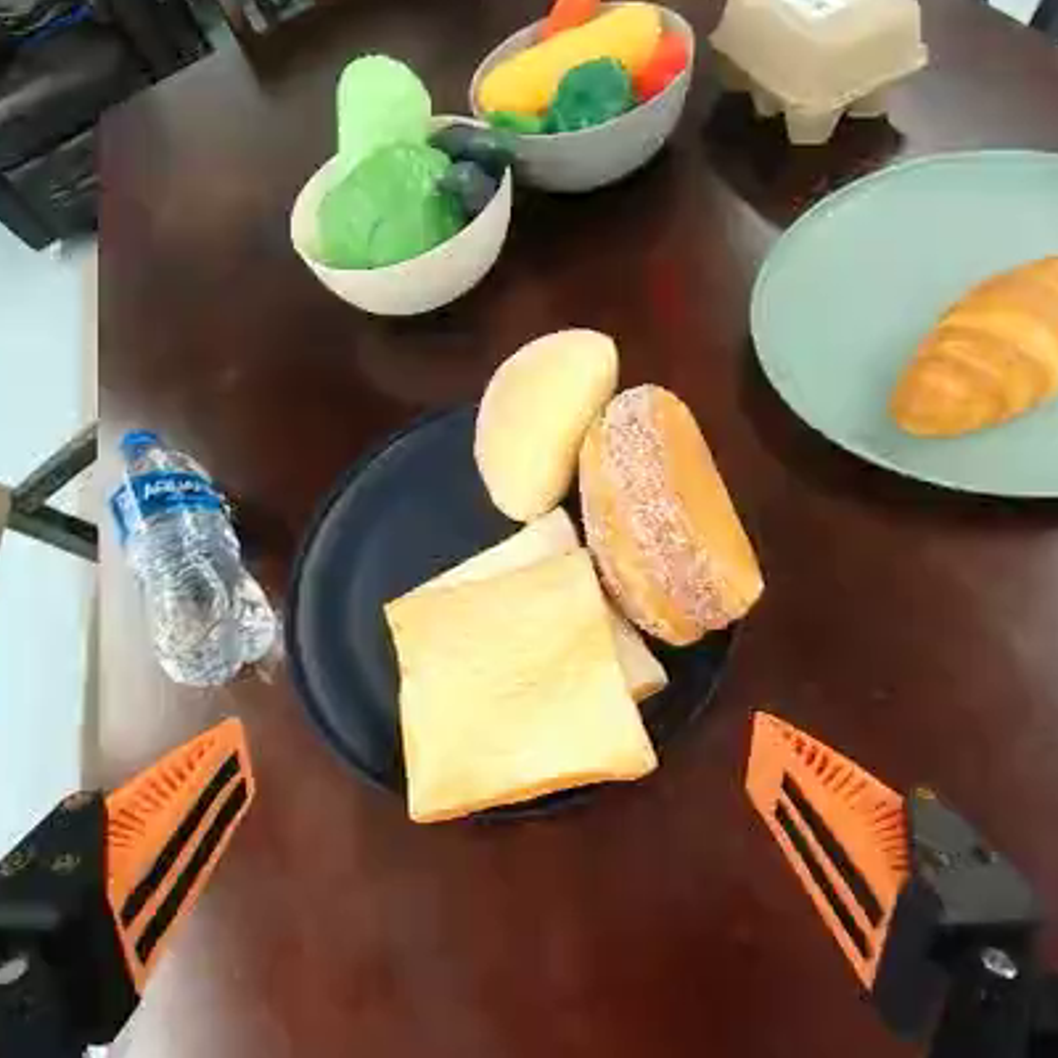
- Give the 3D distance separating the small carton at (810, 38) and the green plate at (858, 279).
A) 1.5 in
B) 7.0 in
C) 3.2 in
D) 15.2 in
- B) 7.0 in
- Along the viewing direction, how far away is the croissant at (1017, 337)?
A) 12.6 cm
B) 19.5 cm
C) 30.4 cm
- C) 30.4 cm
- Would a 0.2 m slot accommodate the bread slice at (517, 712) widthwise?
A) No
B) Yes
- B) Yes
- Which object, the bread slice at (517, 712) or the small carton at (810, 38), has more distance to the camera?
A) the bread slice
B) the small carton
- B) the small carton
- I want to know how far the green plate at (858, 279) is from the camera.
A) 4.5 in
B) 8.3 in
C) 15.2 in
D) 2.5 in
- C) 15.2 in
